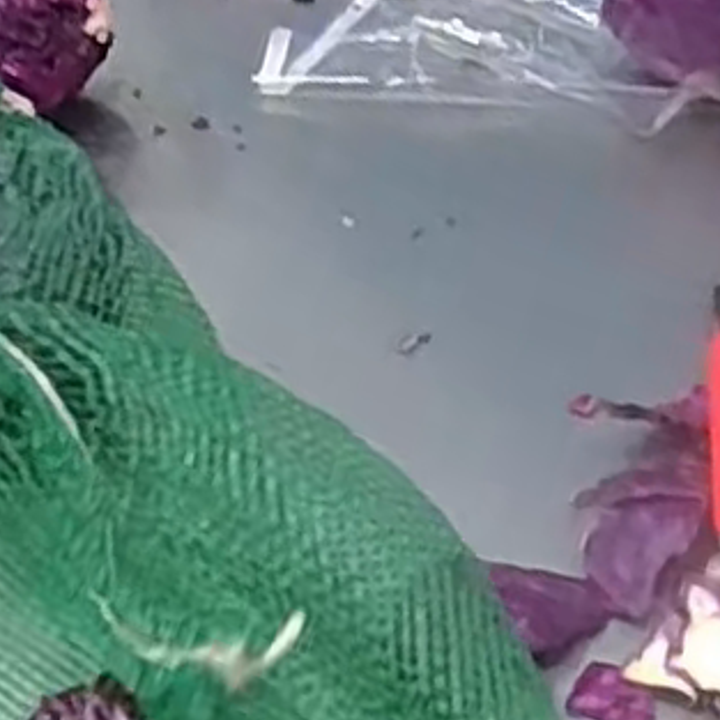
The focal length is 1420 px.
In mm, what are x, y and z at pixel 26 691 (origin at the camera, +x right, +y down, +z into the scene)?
(-119, 119, 504)

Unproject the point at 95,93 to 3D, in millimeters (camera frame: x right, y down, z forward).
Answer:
(-151, -152, 814)

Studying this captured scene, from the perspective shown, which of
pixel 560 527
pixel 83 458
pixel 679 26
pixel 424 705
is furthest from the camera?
pixel 679 26

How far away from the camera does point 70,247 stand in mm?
552

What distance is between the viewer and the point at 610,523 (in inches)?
21.32

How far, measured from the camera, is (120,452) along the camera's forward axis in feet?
1.46

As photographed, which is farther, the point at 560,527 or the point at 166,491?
the point at 560,527

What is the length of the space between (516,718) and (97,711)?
16.0 cm

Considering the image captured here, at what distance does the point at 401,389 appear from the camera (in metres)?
0.61

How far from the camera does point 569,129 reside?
2.453 feet

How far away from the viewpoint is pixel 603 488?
56.3cm

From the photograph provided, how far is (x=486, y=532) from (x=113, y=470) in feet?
0.54

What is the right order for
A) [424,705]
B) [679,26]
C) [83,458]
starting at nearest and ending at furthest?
1. [424,705]
2. [83,458]
3. [679,26]

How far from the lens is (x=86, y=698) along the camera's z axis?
0.49 m

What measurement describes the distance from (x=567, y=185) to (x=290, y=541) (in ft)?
1.16

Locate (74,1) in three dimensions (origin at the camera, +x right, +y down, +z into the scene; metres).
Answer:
(-0.152, -0.190, 0.758)

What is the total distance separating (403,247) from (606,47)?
0.20 meters

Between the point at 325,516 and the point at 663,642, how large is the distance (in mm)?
141

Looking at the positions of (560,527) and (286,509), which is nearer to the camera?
(286,509)

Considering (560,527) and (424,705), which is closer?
(424,705)

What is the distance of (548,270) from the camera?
0.67 m

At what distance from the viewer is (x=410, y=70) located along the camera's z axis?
0.79 meters

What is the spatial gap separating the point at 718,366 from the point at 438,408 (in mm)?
117
